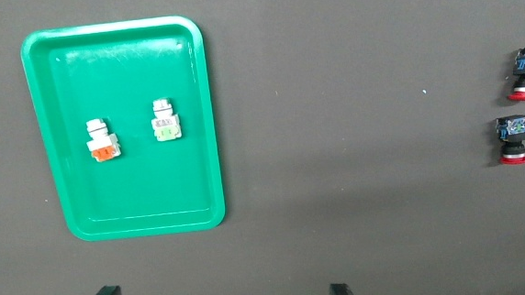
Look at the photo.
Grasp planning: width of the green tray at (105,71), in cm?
26.3

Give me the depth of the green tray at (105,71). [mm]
542

